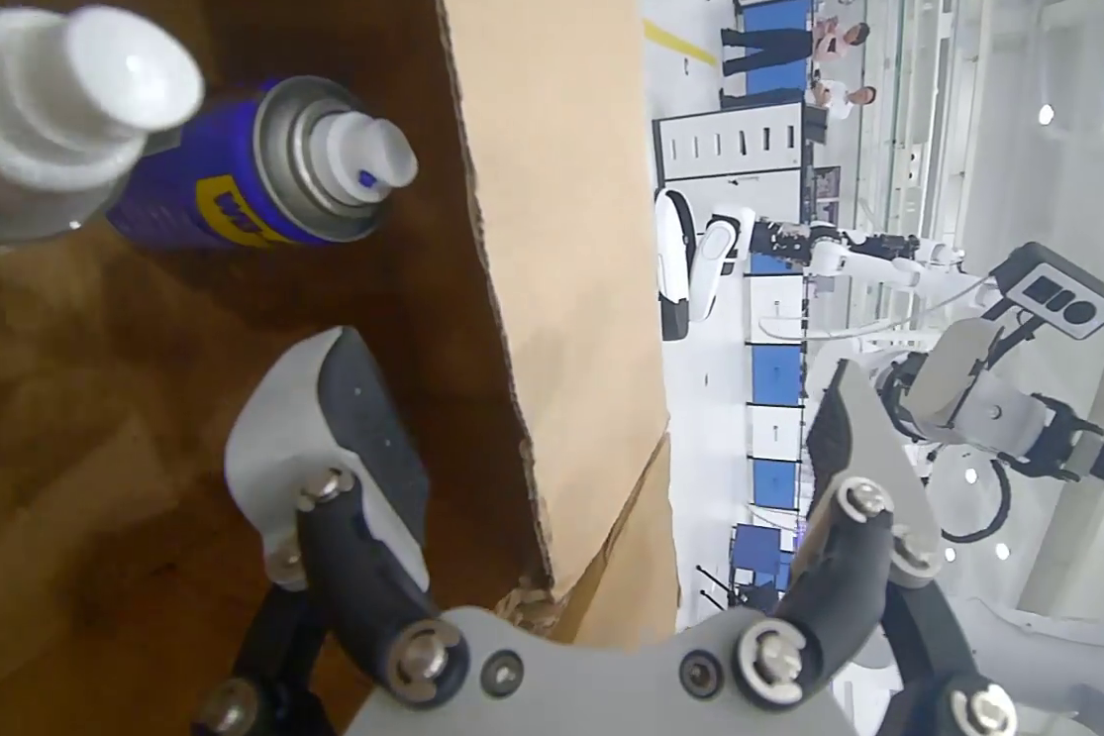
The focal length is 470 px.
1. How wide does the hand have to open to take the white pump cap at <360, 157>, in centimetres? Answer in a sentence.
From the image, the width of the white pump cap at <360, 157> is estimated at 2.5cm.
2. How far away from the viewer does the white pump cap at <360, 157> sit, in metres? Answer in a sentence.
The white pump cap at <360, 157> lies at roughly 0.118m from the camera.
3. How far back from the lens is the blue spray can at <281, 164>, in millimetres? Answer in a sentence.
Seen from the camera, the blue spray can at <281, 164> lies at a depth of 115mm.
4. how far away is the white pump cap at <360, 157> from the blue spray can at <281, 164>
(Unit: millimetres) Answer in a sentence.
The 3D distance between the blue spray can at <281, 164> and the white pump cap at <360, 157> comes to 20mm.
